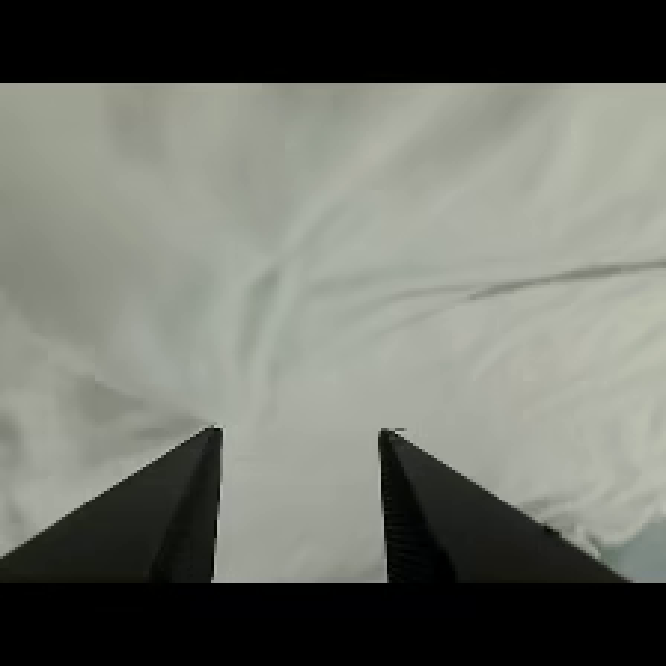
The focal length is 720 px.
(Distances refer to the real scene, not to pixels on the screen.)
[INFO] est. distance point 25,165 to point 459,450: 20.8 centimeters.
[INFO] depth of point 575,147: 25.6 centimeters.
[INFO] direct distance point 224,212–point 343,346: 6.9 centimeters.
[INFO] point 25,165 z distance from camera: 18.0 centimeters.
